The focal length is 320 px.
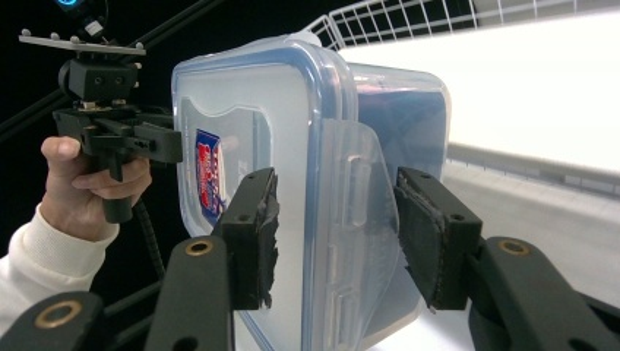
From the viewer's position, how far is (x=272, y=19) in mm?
1201

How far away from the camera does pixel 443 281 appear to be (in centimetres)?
7.5

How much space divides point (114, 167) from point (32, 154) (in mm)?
927

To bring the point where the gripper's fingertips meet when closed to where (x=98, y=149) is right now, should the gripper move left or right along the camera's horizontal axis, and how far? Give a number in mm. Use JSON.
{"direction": "left", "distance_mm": 175}

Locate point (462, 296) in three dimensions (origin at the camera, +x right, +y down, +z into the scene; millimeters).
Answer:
(37, 29, 76)

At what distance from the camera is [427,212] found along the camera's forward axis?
0.082 meters

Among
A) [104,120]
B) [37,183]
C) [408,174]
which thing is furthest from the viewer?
[37,183]

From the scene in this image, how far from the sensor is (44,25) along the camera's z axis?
88.2cm

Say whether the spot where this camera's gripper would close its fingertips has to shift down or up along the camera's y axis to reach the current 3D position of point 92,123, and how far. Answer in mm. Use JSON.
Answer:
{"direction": "up", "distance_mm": 50}

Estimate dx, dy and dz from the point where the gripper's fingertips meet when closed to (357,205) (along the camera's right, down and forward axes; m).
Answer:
(0.005, 0.002, -0.021)

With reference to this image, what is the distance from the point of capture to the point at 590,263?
27.5 centimetres

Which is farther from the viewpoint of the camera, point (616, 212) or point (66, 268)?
point (66, 268)

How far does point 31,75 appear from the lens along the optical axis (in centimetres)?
89.2

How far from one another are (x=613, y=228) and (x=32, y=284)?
1.886 ft

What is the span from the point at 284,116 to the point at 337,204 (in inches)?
1.26

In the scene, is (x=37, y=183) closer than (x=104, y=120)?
No

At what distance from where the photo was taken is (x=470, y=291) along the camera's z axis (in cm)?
7.2

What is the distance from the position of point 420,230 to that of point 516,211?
0.327m

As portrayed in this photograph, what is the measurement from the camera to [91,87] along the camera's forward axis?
27.3cm

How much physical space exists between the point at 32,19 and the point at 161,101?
14.67 inches

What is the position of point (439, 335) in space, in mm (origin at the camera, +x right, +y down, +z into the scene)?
(125, 155, 304)

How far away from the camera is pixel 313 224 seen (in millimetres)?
88

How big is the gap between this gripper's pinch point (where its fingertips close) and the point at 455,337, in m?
0.267

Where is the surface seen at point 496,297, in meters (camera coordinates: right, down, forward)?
(0.036, 0.024, 0.061)

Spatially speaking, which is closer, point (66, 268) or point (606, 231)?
point (606, 231)

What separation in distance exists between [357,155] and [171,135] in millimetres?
189

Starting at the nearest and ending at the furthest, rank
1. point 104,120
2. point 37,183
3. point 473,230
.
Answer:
point 473,230 < point 104,120 < point 37,183
